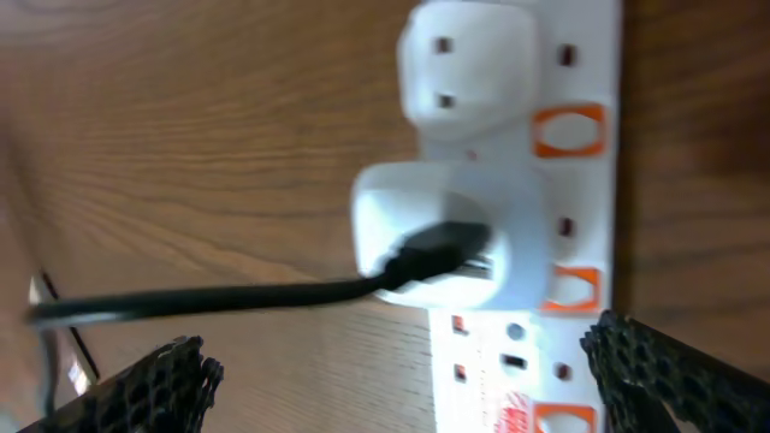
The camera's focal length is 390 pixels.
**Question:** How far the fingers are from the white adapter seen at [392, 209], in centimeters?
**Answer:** 4.8 centimeters from the fingertips.

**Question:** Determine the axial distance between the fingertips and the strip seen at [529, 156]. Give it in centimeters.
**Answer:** Approx. 5.4 centimeters.

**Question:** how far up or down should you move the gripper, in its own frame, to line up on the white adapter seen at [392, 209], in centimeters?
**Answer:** It's 2.0 centimeters up in the gripper's frame.

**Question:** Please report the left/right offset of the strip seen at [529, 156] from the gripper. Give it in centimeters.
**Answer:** About 4.9 centimeters to the right.

